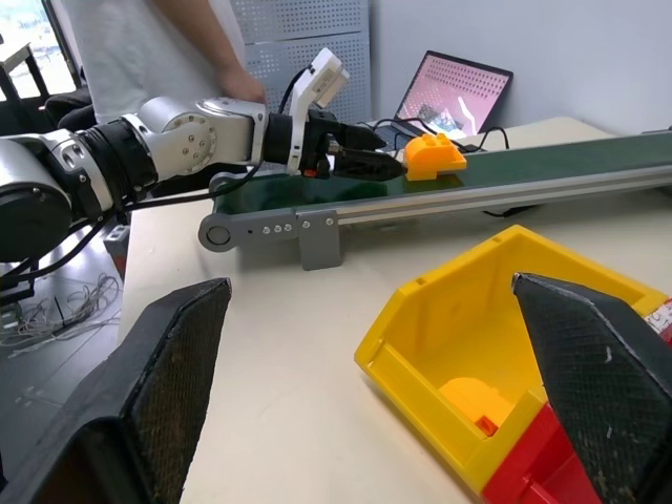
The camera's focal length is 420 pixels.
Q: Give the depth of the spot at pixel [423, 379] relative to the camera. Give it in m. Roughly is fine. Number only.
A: 0.27
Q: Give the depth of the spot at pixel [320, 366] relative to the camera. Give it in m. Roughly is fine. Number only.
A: 0.34
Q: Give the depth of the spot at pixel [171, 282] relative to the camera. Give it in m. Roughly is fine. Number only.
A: 0.44
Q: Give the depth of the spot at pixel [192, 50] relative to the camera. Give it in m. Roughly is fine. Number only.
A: 0.83
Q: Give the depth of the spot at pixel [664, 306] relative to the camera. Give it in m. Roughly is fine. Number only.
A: 0.26
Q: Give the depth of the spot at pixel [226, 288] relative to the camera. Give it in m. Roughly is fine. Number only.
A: 0.10
